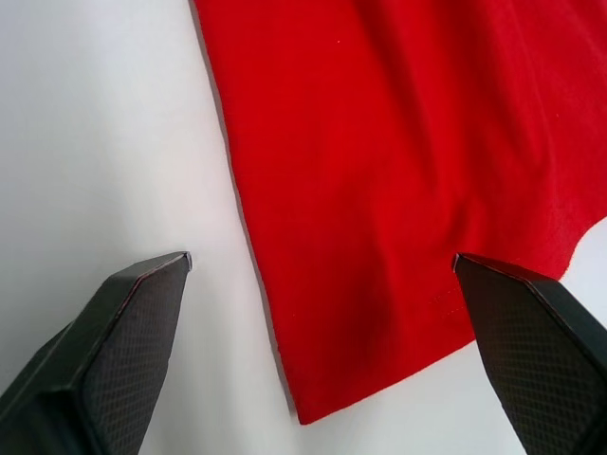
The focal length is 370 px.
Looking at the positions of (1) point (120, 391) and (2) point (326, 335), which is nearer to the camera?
(1) point (120, 391)

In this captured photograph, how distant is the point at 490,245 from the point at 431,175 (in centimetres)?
3.5

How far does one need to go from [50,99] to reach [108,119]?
14mm

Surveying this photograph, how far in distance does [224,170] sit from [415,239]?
6.4cm

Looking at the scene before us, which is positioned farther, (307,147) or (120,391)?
(307,147)

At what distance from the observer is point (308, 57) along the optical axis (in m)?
0.120

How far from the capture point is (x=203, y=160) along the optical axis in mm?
106

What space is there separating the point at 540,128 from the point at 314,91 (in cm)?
10.2

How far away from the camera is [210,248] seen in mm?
102

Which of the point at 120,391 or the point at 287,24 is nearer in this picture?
the point at 120,391

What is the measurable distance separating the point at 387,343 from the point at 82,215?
9.0 cm

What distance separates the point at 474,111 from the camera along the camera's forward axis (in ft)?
0.483

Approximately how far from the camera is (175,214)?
3.98 inches

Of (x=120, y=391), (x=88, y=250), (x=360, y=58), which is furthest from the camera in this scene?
(x=360, y=58)

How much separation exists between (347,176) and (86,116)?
2.92 inches

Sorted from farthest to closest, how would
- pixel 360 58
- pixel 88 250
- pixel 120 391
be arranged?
pixel 360 58, pixel 88 250, pixel 120 391

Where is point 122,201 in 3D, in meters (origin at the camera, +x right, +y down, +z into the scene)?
(-0.048, -0.006, 0.097)

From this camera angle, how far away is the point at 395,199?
12.0 centimetres

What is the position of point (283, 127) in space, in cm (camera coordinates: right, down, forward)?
(-0.6, -2.9, 11.2)

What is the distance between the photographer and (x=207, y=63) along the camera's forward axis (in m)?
0.110

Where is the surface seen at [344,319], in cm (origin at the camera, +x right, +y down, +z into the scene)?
(1.2, 2.8, 10.8)

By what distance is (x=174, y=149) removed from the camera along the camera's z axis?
0.341 ft

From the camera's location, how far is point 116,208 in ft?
0.317
